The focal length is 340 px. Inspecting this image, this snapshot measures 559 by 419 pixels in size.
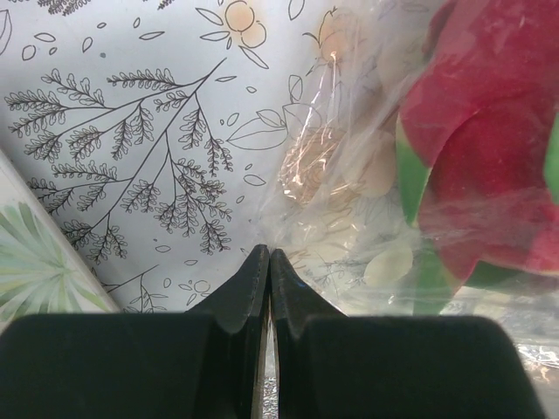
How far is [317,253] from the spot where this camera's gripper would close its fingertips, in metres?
0.034

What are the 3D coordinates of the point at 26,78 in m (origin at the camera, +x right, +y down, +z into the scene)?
(-0.093, -0.051, 0.128)

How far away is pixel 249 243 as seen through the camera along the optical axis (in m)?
0.170

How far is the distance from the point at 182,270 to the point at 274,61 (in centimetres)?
10.7

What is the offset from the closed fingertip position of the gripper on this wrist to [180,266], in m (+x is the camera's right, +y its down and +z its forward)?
(-0.045, 0.009, 0.023)

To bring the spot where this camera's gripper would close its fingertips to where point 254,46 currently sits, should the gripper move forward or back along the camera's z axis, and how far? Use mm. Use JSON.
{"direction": "back", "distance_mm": 19}

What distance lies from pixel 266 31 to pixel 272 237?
90mm

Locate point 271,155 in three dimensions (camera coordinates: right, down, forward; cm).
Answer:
(-0.1, -2.5, 15.1)

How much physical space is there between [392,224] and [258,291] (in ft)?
0.285

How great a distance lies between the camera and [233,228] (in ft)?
0.543

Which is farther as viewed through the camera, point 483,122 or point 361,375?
point 483,122

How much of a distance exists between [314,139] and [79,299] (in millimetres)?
138

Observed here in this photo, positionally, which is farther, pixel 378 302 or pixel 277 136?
pixel 378 302

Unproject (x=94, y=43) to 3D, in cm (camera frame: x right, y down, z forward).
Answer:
(-6.6, -6.3, 12.5)

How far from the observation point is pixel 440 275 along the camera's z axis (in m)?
0.156

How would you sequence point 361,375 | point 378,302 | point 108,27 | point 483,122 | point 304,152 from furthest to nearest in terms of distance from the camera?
point 378,302, point 304,152, point 108,27, point 483,122, point 361,375

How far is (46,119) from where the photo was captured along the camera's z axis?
135 mm

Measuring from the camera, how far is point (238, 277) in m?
0.104

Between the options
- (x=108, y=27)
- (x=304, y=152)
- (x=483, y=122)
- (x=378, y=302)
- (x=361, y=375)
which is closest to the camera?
(x=361, y=375)

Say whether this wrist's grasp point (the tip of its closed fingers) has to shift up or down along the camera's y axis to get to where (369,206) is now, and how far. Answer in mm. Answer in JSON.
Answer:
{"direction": "up", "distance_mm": 21}

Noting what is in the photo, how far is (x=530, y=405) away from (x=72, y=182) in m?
0.164

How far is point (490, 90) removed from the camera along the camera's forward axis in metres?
0.093

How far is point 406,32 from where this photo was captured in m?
0.133

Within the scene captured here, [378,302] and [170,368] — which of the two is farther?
[378,302]

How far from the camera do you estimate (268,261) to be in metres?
0.125

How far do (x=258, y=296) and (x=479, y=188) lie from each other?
0.242 ft

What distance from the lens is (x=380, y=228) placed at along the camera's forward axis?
159mm
